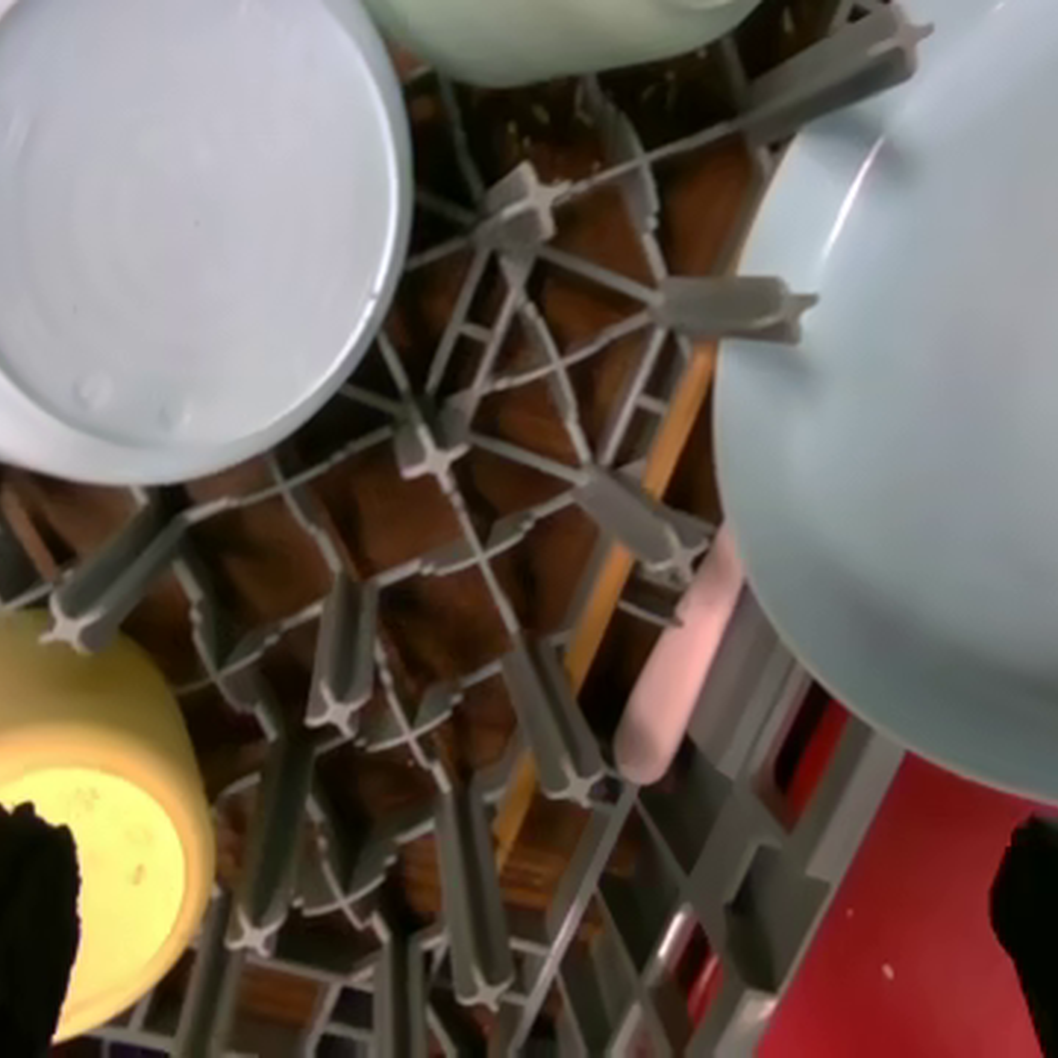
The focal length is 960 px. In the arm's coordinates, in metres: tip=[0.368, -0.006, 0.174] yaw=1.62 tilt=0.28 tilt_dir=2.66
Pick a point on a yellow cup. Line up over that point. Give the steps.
Yellow cup: at (7, 721)
Where the gripper would land: (446, 516)
Offset right in the picture ~ -0.080 m
Offset up in the picture ~ -0.014 m
Picture right, in the arm's axes = (cos(yaw), sin(yaw)) = (cos(1.62), sin(1.62)) = (-0.049, 0.999)
Picture up, in the arm's axes = (-sin(yaw), cos(yaw)) = (-0.999, -0.049)
Move = offset right * picture right + offset up * picture up = -0.080 * (-0.049, 0.999) + (-0.014) * (-0.999, -0.049) = (0.018, -0.079) m
New position = tip + move = (0.368, -0.006) + (0.018, -0.079) = (0.386, -0.085) m
Length of the move = sqrt(0.018**2 + (-0.079)**2) = 0.081 m
Lined up before the move (within 0.02 m)? 0.081 >= 0.02, so no
